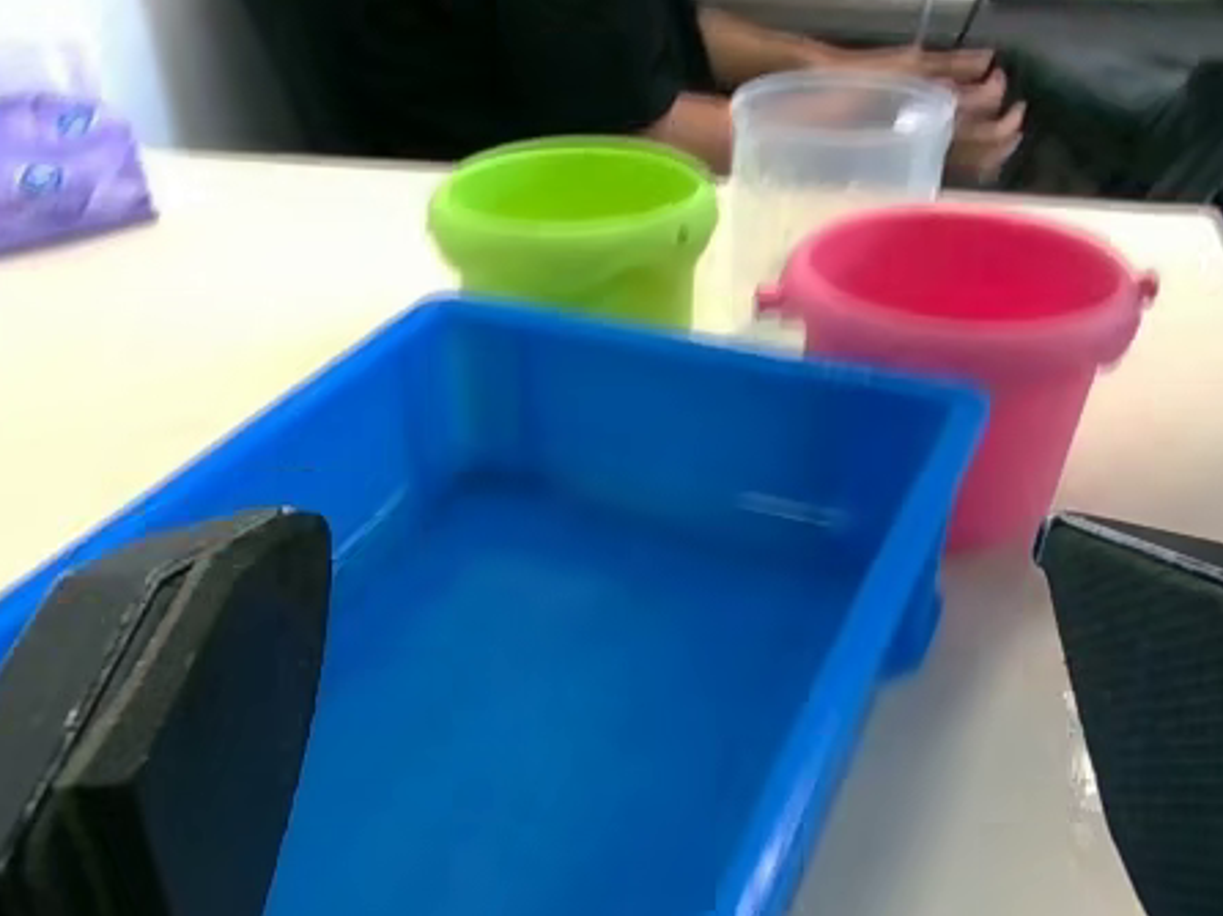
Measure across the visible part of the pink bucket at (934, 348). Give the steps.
Real size ~ 10.2 cm
Endpoints: (783, 274), (1076, 419)
Size in pixels = sqrt((1076 - 783)**2 + (419 - 274)**2) = 327 px
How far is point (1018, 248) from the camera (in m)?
0.373
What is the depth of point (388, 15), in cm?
83.6
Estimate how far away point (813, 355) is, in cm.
33.5
